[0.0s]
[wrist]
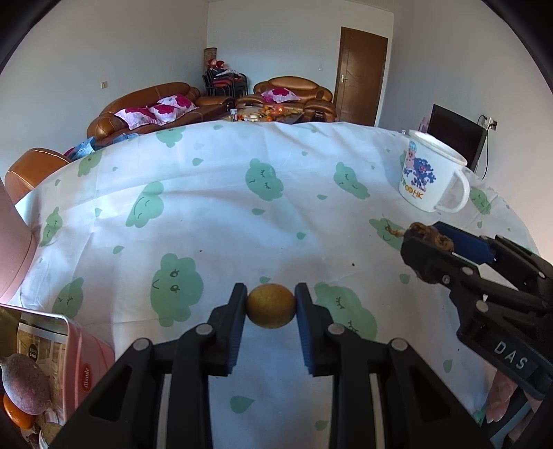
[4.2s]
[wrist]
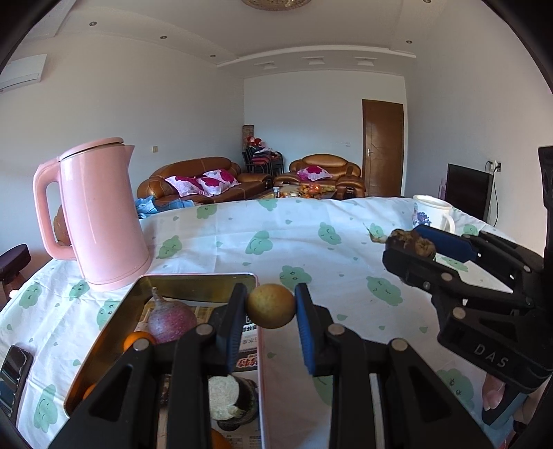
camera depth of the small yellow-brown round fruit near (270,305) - 10 cm
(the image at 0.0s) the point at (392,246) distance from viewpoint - 19 cm
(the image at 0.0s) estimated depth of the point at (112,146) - 22 cm
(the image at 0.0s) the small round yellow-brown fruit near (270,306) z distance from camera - 10 cm
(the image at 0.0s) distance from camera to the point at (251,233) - 19 cm
